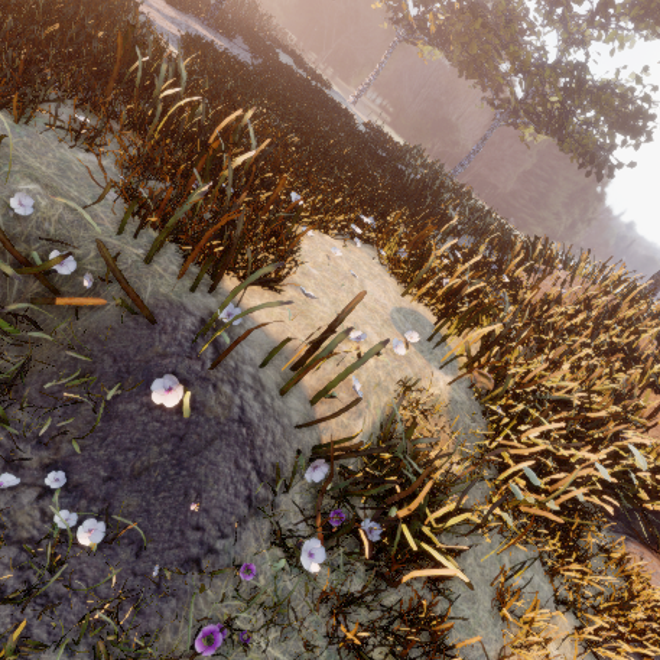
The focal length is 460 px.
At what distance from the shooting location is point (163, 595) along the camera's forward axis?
354 centimetres

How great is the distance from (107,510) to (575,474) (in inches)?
231

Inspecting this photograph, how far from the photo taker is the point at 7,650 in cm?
282

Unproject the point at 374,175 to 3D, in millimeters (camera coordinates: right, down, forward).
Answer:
(1513, -5068, 15160)

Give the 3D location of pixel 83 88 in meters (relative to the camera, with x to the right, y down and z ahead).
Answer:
(-3.72, -3.65, 7.22)

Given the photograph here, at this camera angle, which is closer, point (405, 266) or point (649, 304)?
point (405, 266)

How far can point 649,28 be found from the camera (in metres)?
26.7

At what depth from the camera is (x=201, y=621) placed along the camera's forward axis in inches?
140

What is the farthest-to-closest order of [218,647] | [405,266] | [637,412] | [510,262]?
[510,262], [637,412], [405,266], [218,647]

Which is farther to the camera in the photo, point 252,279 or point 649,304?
point 649,304

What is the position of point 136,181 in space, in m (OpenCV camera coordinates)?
(-2.40, -1.86, 5.92)

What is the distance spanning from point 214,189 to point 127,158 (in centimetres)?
122

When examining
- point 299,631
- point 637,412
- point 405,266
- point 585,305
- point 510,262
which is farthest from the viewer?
point 510,262

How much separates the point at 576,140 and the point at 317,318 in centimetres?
3204

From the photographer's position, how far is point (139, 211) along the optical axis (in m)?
5.36

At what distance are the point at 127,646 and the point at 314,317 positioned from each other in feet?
12.8

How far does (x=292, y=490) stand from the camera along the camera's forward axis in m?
4.38

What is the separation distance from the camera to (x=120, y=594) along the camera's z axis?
10.7ft

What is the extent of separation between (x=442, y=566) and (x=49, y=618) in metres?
3.54

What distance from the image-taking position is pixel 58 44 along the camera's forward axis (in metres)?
6.92

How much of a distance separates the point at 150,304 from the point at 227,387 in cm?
115

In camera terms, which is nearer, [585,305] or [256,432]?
[256,432]

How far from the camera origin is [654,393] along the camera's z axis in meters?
11.3
